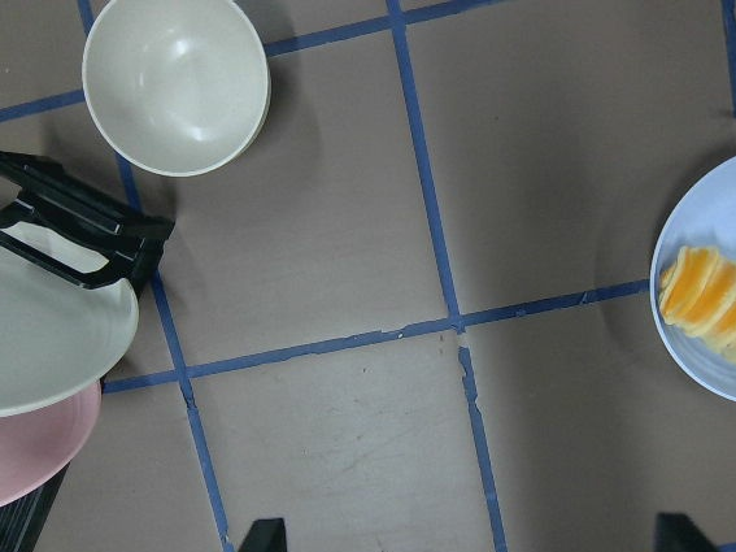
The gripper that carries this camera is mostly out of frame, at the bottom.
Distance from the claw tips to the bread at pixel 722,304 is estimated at 35.1cm.
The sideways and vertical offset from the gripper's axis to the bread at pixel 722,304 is 20.5cm right and 3.3cm up.
